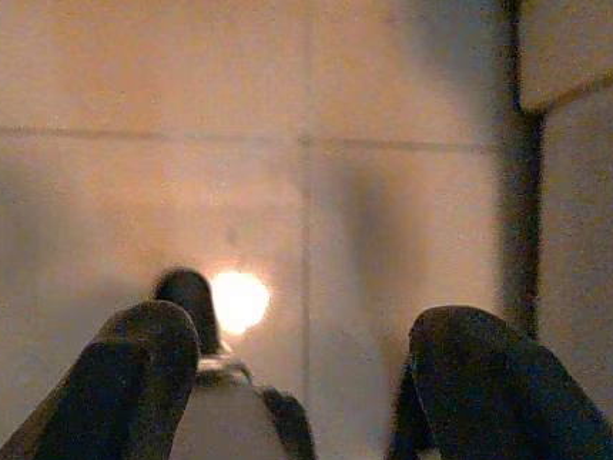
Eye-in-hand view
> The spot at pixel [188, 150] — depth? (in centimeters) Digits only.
60.4
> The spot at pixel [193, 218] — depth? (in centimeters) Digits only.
60.2
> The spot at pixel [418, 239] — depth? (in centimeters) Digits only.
65.9
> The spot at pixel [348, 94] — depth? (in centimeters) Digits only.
64.5
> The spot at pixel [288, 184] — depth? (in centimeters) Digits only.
62.8
